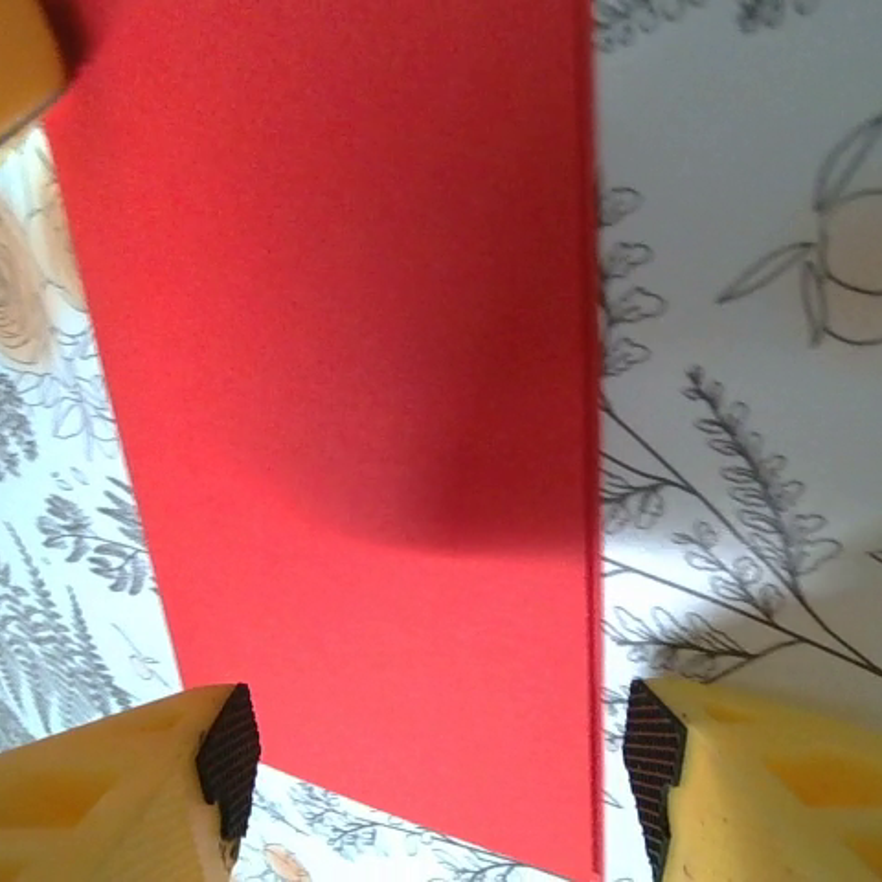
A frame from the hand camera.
The red sheet at column 327, row 201: how far in front of the fingers, along the direction the hand points? around 28 millimeters
To get my fingers lined up with the red sheet at column 327, row 201, which way and how far do I move sideways? left 15 millimeters
Gripper vs the red sheet at column 327, row 201 in the camera picture: move up or move down to point straight at it? up
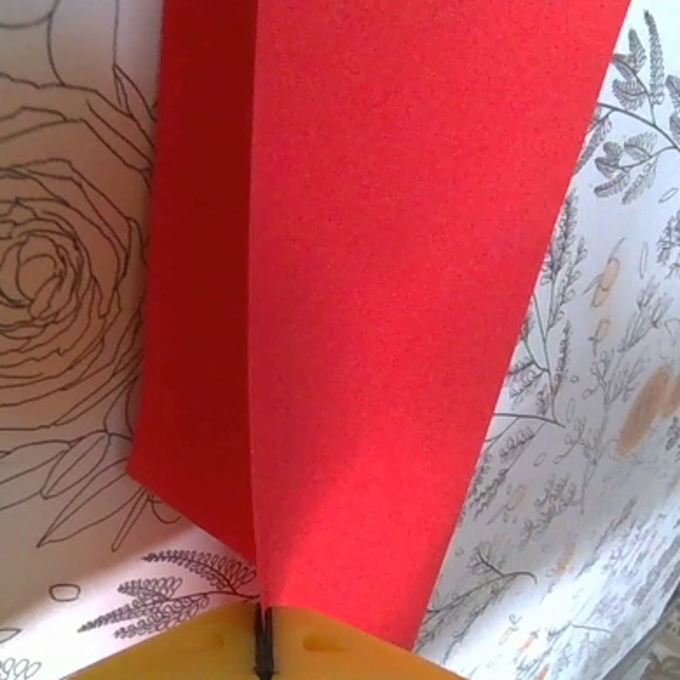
The red paper at column 370, row 133: how far in front of the fingers, along the direction the hand points? around 30 millimeters
To get my fingers lined up with the red paper at column 370, row 133, which way and how far do I move sideways? right 15 millimeters
Gripper vs the red paper at column 370, row 133 in the camera picture: move up or move down to point straight at it? up
